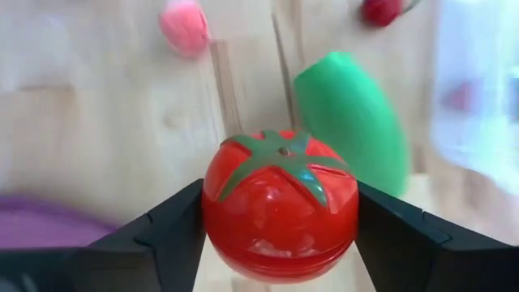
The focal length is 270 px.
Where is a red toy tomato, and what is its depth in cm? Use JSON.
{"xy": [280, 199], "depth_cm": 7.6}
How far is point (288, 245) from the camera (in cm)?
7.6
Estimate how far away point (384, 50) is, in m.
0.184
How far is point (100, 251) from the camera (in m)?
0.041
